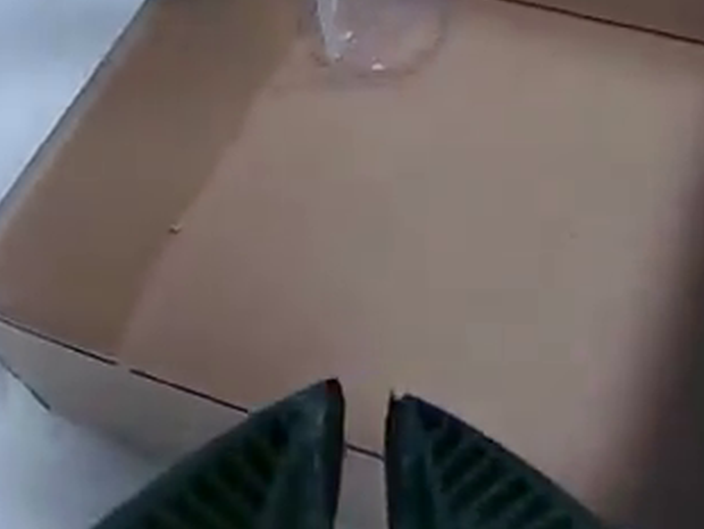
**Question:** does the camera sit more than 0.52 m from the surface at <312, 173>
Format: JSON
**Answer:** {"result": false}

**Question:** does the camera sit more than 0.1 m from the surface at <57, 76>
Format: JSON
**Answer:** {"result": true}

**Question:** does the camera sit more than 0.083 m from the surface at <169, 414>
Format: JSON
**Answer:** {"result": true}

**Question:** does the camera sit more than 0.5 m from the surface at <119, 441>
Format: JSON
**Answer:** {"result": false}

